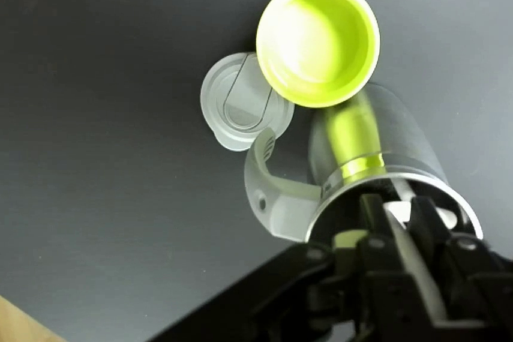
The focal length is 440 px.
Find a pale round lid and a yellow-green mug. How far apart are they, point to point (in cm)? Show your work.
Pale round lid: at (245, 107), depth ≈ 40.4 cm
Yellow-green mug: at (317, 41), depth ≈ 38.2 cm
Gap in the image plane ≈ 8.5 cm
Depth gap = 40.4 - 38.2 = 2.2 cm
Distance = √(gap in the image plane² + depth gap²) = √(8.5² + 2.2²) = 8.8 cm
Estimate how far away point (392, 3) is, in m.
0.379
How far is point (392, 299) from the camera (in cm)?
9.5
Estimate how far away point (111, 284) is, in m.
0.491
